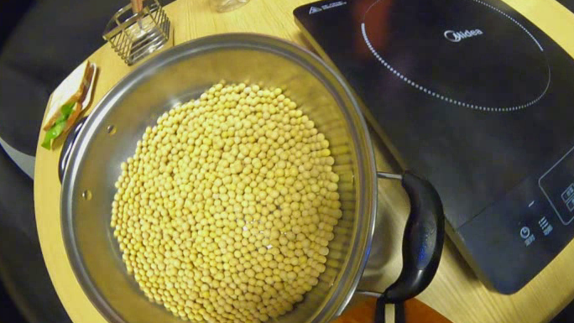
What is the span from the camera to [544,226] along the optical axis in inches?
4.60

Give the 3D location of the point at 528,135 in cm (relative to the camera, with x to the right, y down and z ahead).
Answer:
(18.0, -2.6, 14.3)

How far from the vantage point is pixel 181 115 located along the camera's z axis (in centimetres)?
25.9

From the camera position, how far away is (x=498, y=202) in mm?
134

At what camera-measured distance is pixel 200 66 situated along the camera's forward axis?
24.2cm

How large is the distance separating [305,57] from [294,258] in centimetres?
17.1

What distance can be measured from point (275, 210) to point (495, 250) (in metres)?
0.166

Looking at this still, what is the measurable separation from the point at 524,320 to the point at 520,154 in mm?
169

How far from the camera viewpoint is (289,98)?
0.777 feet

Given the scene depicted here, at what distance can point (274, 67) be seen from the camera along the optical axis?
0.221 m

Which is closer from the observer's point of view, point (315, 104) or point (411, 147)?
point (411, 147)

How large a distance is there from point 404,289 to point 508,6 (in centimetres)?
39.4

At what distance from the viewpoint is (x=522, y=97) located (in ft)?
0.510

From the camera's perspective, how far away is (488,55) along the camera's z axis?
180mm

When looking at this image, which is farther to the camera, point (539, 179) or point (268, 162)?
point (268, 162)

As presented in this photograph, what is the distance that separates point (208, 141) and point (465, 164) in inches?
8.41

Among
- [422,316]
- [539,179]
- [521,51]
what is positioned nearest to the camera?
[422,316]

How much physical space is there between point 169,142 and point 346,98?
182mm

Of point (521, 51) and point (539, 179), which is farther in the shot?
point (521, 51)

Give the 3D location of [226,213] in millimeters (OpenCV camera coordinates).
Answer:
(-53, 48, 221)

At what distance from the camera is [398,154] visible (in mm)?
168

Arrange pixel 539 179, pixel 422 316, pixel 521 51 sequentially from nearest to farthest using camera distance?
1. pixel 422 316
2. pixel 539 179
3. pixel 521 51

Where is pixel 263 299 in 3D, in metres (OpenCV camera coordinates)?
(-0.026, 0.119, 0.185)
